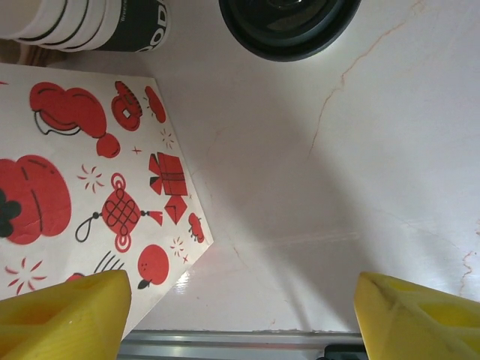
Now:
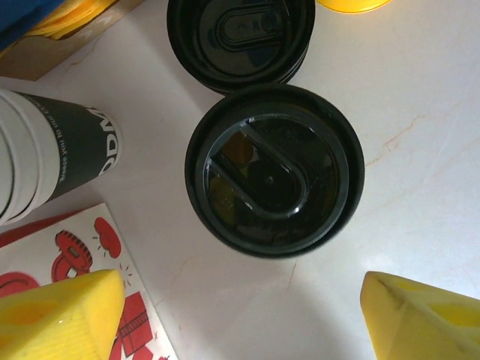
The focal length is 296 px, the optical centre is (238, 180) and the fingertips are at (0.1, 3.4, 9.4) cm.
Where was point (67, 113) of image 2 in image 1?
out of view
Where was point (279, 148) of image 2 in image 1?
out of view
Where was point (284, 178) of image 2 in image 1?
out of view
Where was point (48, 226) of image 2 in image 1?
[109, 73]
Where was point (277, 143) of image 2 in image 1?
out of view
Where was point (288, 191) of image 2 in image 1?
out of view
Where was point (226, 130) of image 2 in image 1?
out of view
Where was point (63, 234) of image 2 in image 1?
[121, 84]
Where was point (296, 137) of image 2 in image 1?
out of view
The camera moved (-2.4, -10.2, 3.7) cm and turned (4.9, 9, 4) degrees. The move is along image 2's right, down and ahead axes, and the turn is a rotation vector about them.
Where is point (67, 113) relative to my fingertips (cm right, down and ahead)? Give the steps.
Match in image 1: out of view, so can't triangulate
Estimated depth ≈ 20.7 cm
Right of the camera = (x - centre x) · depth / focal length = (67 - 238) · 20.7 / 296 = -12.0 cm
Down from the camera = (y - centre y) · depth / focal length = (113 - 180) · 20.7 / 296 = -4.7 cm
From the fingertips = (right, down, depth) - fingertips = (-12.0, -4.7, 20.7) - (0.1, 3.4, 9.4) = (-12.1, -8.1, 11.3) cm
Between the fingers? no
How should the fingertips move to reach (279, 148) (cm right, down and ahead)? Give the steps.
Match in image 1: out of view, so can't triangulate
Estimated depth ≈ 13.2 cm
Right of the camera = (x - centre x) · depth / focal length = (279 - 238) · 13.2 / 296 = 1.8 cm
Down from the camera = (y - centre y) · depth / focal length = (148 - 180) · 13.2 / 296 = -1.4 cm
From the fingertips = (right, down, depth) - fingertips = (1.8, -1.4, 13.2) - (0.1, 3.4, 9.4) = (1.7, -4.8, 3.8) cm
Between the fingers? no
